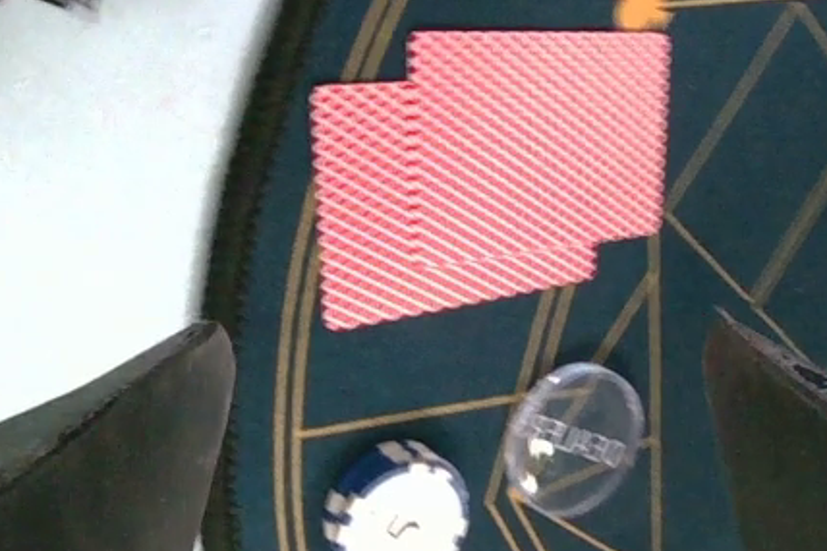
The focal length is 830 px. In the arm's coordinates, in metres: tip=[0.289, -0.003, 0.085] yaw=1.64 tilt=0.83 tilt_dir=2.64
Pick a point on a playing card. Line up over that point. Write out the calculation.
Playing card: at (381, 287)
Where the gripper would land: (317, 260)
Offset right in the picture ≈ 0.017 m
Offset up in the picture ≈ -0.010 m
Picture right, in the arm's axes = (cos(yaw), sin(yaw)) = (cos(1.64), sin(1.64)) = (-0.069, 0.998)
Picture up, in the arm's axes = (-sin(yaw), cos(yaw)) = (-0.998, -0.069)
Move = offset right × picture right + offset up × picture up = 0.017 × (-0.069, 0.998) + (-0.010) × (-0.998, -0.069) = (0.009, 0.018) m
Goal = tip + move = (0.289, -0.003) + (0.009, 0.018) = (0.298, 0.015) m
Distance to move = √(0.009² + 0.018²) = 0.02012 m
Already lined up (within 0.02 m)? 0.02012 ≥ 0.02, so no
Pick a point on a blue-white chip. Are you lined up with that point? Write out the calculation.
Blue-white chip: at (399, 499)
Where the gripper would land: (317, 260)
Offset right in the picture ≈ 0.017 m
Offset up in the picture ≈ -0.069 m
Picture right, in the arm's axes = (cos(yaw), sin(yaw)) = (cos(1.64), sin(1.64)) = (-0.069, 0.998)
Picture up, in the arm's axes = (-sin(yaw), cos(yaw)) = (-0.998, -0.069)
Move = offset right × picture right + offset up × picture up = 0.017 × (-0.069, 0.998) + (-0.069) × (-0.998, -0.069) = (0.068, 0.022) m
Goal = tip + move = (0.289, -0.003) + (0.068, 0.022) = (0.357, 0.019) m
Distance to move = √(0.068² + 0.022²) = 0.071 m
Lined up (within 0.02 m)? 0.071 ≥ 0.02, so no
